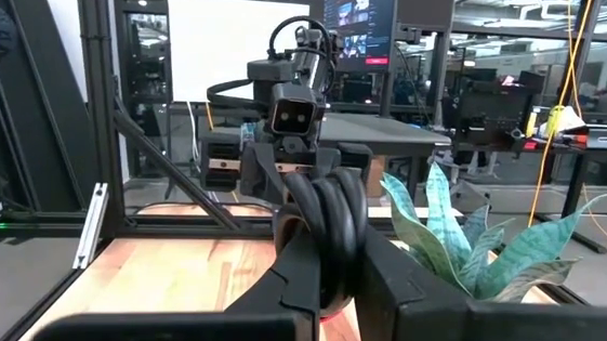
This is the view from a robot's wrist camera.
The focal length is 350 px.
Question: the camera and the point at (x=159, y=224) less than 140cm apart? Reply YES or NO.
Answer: YES

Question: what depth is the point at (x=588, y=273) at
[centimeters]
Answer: The point at (x=588, y=273) sits about 224.7cm away.

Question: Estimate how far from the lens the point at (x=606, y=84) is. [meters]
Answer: 3.973m.

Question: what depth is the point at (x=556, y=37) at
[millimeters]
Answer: 3775mm from the camera.

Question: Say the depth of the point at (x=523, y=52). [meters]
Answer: Looks like 3.801m.

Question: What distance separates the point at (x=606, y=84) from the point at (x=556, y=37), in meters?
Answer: Looks like 0.864m.

